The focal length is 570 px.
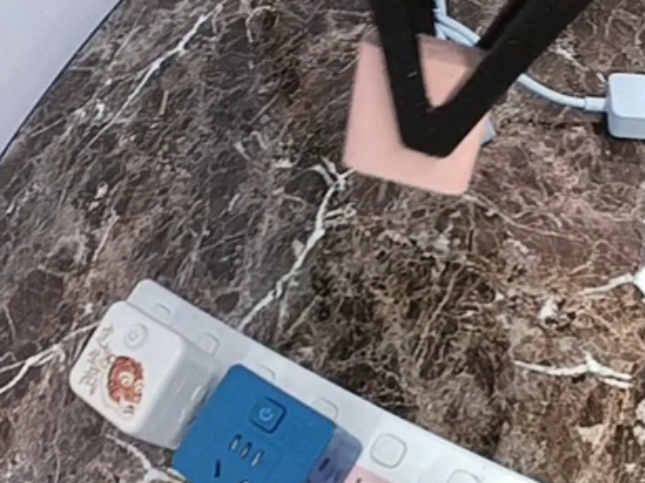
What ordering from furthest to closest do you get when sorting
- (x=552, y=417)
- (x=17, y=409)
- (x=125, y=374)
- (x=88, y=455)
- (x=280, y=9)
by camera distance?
1. (x=280, y=9)
2. (x=17, y=409)
3. (x=88, y=455)
4. (x=552, y=417)
5. (x=125, y=374)

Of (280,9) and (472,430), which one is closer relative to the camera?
(472,430)

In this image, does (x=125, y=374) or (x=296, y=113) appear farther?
(x=296, y=113)

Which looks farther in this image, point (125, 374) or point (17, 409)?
point (17, 409)

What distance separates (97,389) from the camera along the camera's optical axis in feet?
0.88

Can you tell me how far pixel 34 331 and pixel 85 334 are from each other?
0.06 meters

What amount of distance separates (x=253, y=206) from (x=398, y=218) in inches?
4.21

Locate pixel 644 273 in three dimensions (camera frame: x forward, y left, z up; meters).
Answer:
(0.315, -0.199, -0.020)

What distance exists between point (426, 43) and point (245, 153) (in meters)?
0.31

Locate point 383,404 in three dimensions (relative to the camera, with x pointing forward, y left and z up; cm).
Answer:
(32.0, -3.4, -9.4)

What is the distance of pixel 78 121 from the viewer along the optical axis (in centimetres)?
52.2

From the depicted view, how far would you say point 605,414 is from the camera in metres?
0.28

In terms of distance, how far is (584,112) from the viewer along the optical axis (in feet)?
1.26

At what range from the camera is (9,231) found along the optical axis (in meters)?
0.47

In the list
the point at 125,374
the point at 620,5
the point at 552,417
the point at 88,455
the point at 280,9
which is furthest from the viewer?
the point at 280,9

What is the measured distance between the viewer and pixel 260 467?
0.23m

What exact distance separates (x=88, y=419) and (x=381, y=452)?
0.690 feet

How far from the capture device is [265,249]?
0.39 meters

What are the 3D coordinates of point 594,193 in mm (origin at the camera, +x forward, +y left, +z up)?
(351, -181, 33)

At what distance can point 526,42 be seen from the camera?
5.08 inches

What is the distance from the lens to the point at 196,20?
0.56 m

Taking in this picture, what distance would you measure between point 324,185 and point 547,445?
23.2 centimetres

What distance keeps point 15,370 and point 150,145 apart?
21.9 centimetres
